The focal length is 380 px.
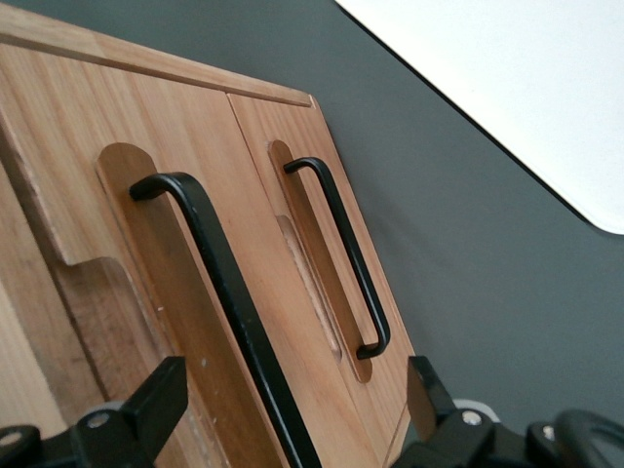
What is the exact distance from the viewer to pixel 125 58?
0.193 metres

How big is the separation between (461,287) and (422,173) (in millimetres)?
125

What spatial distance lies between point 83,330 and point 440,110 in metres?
0.341

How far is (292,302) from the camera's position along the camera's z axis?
0.253 m

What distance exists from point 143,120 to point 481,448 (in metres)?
0.196

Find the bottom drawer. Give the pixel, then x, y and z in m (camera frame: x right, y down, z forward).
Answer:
(302, 244), at (-0.011, 0.008, 0.290)

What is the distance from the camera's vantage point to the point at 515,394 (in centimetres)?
38.9

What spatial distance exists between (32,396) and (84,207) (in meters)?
0.069

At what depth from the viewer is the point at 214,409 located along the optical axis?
6.54 inches

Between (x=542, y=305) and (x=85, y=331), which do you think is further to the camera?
(x=542, y=305)

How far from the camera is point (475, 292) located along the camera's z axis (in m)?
0.384

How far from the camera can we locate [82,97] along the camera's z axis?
164 mm

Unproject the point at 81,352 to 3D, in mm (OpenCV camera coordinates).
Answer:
(-84, 42, 133)

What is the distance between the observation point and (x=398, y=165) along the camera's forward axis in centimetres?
39.0

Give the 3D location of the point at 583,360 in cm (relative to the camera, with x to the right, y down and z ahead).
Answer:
(25.4, 12.0, 35.5)

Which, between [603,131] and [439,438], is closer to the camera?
[439,438]

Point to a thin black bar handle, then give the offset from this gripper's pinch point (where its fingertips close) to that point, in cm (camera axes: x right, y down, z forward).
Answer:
(219, 283), offset (-3.0, -3.3, -0.2)

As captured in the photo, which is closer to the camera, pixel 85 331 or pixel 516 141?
pixel 85 331

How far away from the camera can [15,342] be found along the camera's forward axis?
0.396 ft
